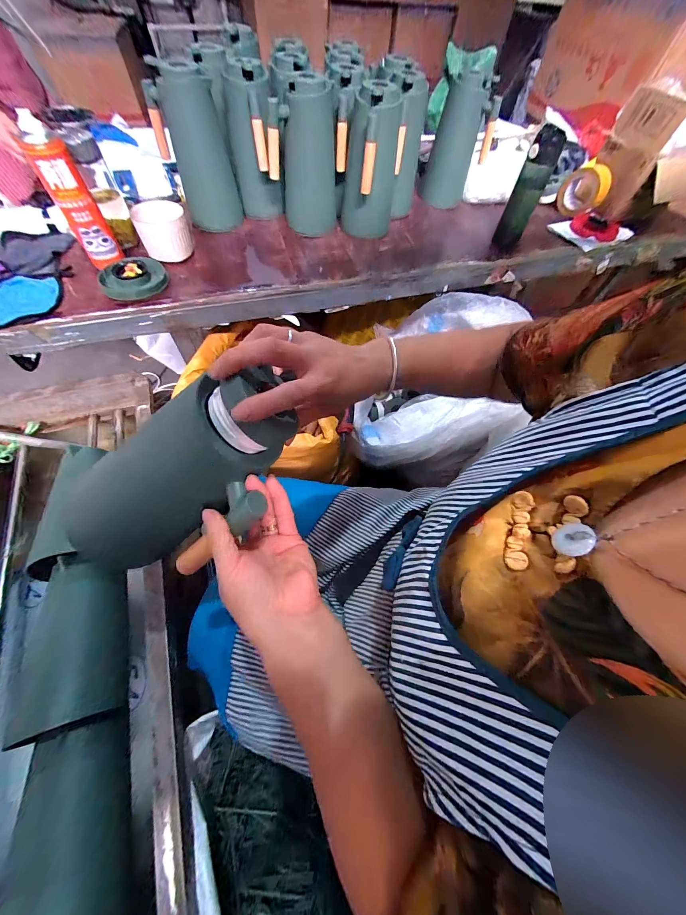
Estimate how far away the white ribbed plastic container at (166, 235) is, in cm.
66.1
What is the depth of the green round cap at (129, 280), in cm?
62.7
